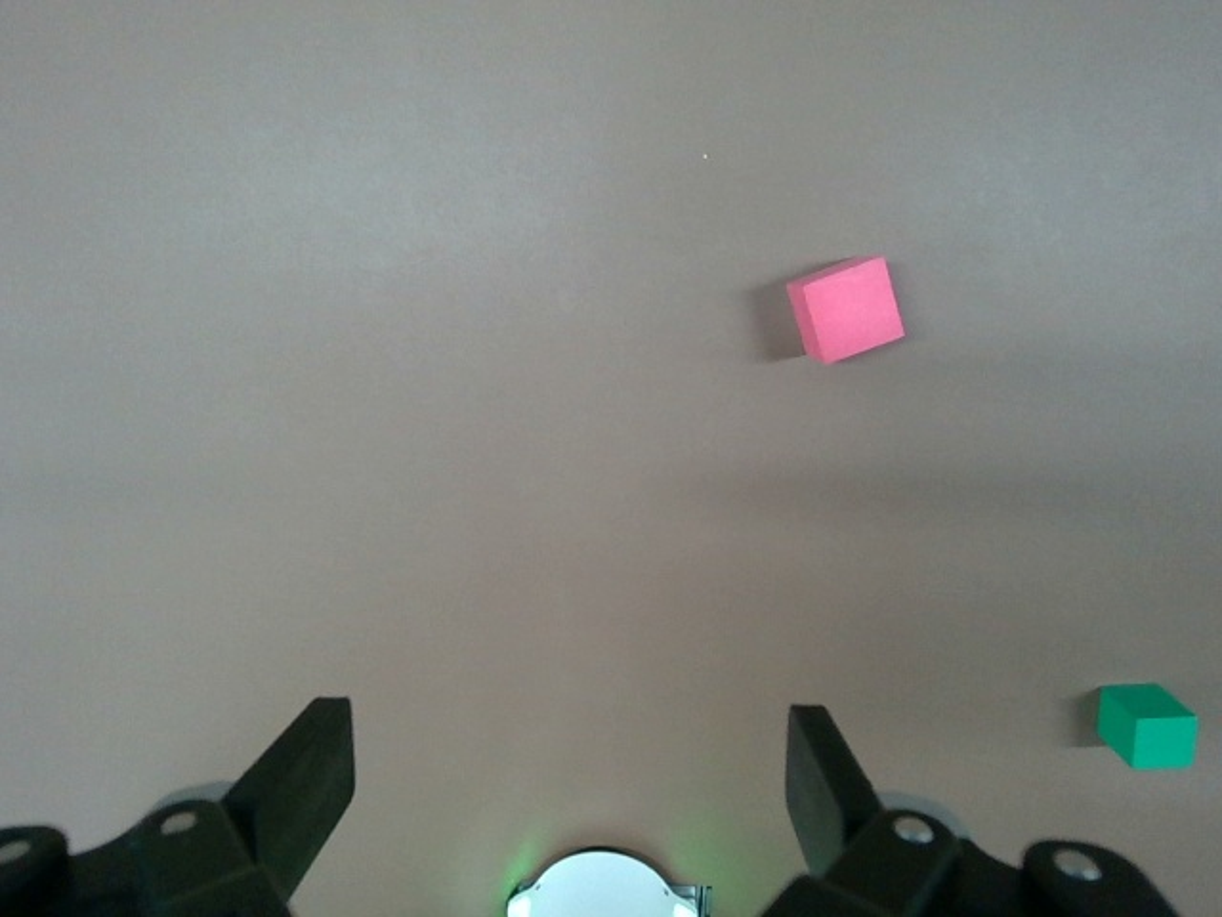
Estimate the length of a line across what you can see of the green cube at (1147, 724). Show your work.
Physical span ≈ 7.1 cm
Endpoints: (1147, 684), (1147, 768)
Apparent span = 768 - 684 = 84 px
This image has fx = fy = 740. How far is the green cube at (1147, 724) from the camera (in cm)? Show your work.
Depth = focal length · physical span / apparent span = 740 · 7.1 / 84 = 62.5 cm
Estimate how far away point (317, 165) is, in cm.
56.7
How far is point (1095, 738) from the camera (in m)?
0.671
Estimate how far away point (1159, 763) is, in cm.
61.9
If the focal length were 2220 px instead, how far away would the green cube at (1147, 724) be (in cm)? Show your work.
Depth = focal length · physical span / apparent span = 2220 · 7.1 / 84 = 187.6 cm
